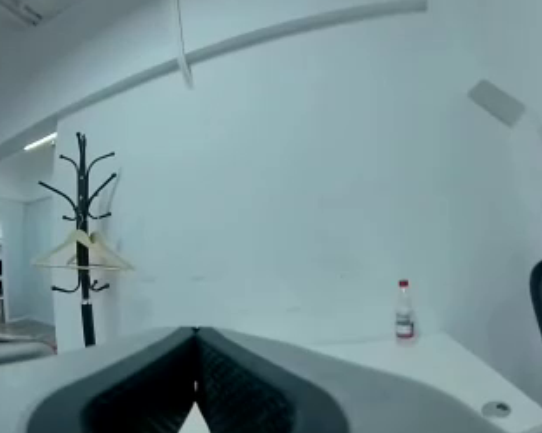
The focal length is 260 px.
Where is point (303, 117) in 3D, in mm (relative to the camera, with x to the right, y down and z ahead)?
(153, -431, 1136)

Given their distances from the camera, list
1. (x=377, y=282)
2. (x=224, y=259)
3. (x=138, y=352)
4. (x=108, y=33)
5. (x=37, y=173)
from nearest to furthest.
1. (x=138, y=352)
2. (x=377, y=282)
3. (x=224, y=259)
4. (x=108, y=33)
5. (x=37, y=173)

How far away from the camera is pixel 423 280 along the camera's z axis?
39.50 inches

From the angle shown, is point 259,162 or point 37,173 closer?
point 259,162

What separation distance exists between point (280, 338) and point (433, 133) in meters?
1.043

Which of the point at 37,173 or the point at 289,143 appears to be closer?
the point at 289,143

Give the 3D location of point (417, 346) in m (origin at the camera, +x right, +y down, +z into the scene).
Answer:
(0.530, 0.453, 0.880)

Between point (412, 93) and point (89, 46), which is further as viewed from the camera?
point (89, 46)

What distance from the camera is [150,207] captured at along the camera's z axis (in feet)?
3.984

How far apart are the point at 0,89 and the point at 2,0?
0.907 meters

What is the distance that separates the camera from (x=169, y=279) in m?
1.163

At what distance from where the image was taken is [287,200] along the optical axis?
43.92 inches

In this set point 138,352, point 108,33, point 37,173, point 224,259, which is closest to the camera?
point 138,352

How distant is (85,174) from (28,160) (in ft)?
13.447

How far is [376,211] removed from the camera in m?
1.059

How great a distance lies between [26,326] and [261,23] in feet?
18.356

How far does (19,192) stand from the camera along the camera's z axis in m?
3.547

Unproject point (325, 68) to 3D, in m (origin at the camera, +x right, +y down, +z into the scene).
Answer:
(0.280, -0.670, 1.140)

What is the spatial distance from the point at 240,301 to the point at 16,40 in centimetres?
344.3

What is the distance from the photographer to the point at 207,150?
1.192 metres

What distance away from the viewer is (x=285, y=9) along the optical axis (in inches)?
44.53

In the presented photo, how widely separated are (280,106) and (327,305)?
2.836ft

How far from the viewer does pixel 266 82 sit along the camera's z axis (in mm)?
1175
